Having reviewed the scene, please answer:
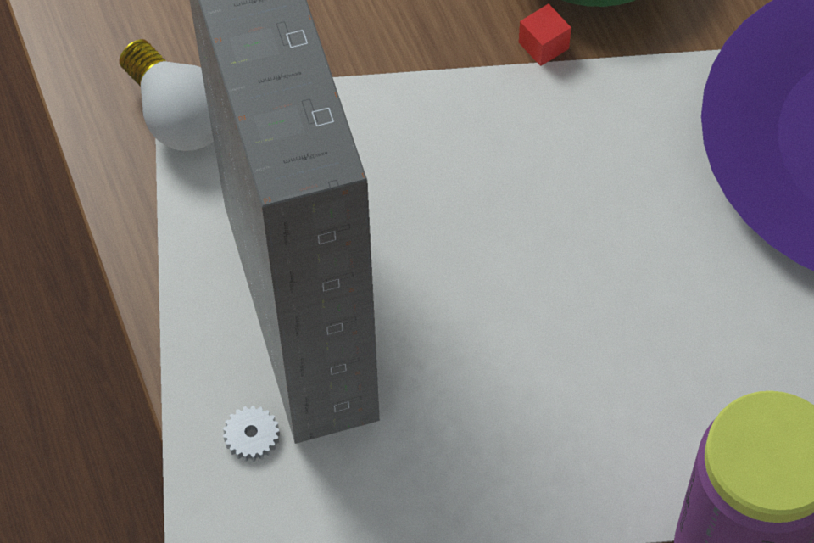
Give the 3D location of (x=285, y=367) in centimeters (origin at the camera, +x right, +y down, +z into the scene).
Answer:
(-7.1, 5.6, 118.4)

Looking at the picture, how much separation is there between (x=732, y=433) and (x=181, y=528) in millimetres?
353

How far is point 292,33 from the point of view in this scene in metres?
1.077

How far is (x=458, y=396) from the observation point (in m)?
1.293

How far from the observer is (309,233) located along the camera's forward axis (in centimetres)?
106.1

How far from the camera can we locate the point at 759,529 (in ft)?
3.635

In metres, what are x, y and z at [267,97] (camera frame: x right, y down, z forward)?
(-0.073, -0.091, 1.057)

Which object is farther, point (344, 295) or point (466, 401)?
point (466, 401)

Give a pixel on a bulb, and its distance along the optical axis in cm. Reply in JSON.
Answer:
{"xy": [170, 97], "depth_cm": 134.1}

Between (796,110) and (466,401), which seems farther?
(796,110)

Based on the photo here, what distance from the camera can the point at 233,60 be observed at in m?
1.069

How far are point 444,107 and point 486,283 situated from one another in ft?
0.466

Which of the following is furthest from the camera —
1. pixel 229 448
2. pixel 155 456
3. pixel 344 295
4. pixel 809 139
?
pixel 155 456

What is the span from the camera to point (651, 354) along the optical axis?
1307 millimetres

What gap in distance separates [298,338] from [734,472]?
0.257 metres

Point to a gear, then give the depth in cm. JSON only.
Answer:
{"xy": [256, 442], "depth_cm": 127.1}

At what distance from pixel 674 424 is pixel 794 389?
0.081m

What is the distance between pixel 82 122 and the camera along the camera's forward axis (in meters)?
1.400

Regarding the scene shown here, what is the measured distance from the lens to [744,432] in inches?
43.90
